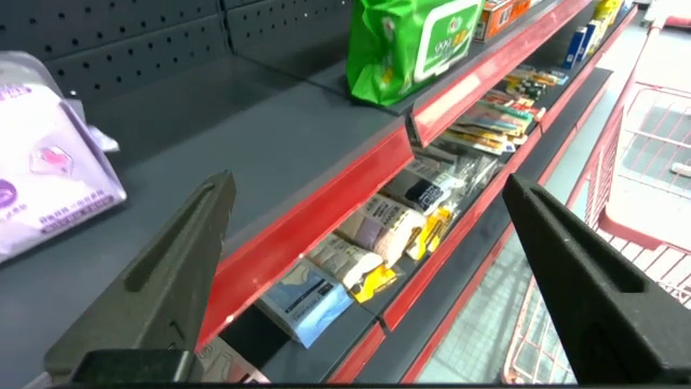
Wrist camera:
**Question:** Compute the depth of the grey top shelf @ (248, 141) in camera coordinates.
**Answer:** 34.8 centimeters.

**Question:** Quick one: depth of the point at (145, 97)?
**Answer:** Looks like 42.9 centimeters.

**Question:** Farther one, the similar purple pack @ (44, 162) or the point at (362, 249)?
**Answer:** The more distant is the point at (362, 249).

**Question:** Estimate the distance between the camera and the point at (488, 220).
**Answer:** Around 134.8 centimeters.

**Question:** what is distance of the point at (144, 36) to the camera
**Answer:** Depth: 44.0 centimeters.

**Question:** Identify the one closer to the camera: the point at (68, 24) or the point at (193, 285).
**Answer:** The point at (193, 285) is nearer the lens.

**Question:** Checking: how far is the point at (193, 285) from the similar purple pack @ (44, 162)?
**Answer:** ~21.3 centimeters

